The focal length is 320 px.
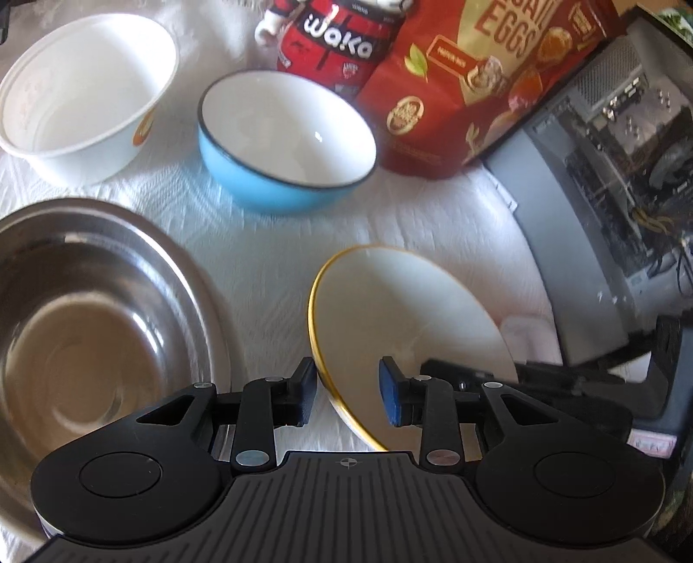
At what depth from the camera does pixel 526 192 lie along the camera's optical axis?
14.71 inches

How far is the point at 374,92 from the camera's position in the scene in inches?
10.60

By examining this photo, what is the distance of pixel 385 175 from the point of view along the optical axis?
1.113ft

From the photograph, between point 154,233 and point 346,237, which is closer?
point 154,233

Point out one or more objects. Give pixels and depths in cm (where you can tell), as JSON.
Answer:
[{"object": "blue bowl", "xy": [286, 139], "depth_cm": 25.9}, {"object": "steel bowl", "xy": [87, 325], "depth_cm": 14.0}, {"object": "grey computer case", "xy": [607, 173], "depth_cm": 29.4}, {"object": "plate", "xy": [412, 312], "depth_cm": 19.2}, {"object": "white paper bowl", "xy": [82, 95]}]

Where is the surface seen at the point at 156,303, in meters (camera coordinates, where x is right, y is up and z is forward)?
(-0.100, -0.009, 0.147)

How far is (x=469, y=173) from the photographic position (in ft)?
1.397

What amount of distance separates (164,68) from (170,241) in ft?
0.449

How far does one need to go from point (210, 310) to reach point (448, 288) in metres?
0.137

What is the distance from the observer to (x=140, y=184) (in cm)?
19.5

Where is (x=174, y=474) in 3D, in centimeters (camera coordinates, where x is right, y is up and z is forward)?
(-3.5, -3.8, 5.0)

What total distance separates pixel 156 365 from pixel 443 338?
0.562 feet

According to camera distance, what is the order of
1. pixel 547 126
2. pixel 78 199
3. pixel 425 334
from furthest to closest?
pixel 547 126 → pixel 425 334 → pixel 78 199

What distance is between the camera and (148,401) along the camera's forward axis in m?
0.143

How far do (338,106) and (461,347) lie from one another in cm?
21.5

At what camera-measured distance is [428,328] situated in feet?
0.642

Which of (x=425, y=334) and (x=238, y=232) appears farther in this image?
(x=238, y=232)

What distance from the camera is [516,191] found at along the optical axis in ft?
1.267
